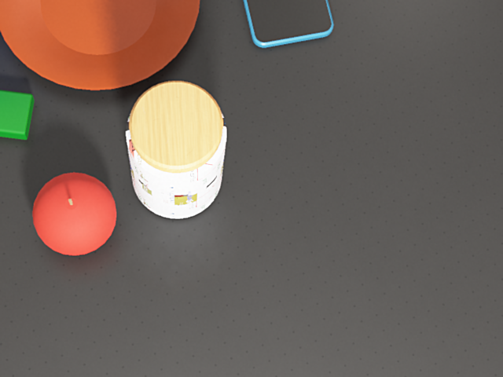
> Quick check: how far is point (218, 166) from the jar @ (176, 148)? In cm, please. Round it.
6 centimetres
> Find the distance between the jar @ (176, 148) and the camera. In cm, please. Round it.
87 centimetres
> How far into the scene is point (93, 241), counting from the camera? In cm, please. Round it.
95 centimetres
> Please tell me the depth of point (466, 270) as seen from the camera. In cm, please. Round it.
101 centimetres
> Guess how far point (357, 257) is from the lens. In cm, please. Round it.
100 centimetres
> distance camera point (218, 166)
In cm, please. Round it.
92 centimetres
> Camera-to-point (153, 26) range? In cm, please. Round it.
105 centimetres
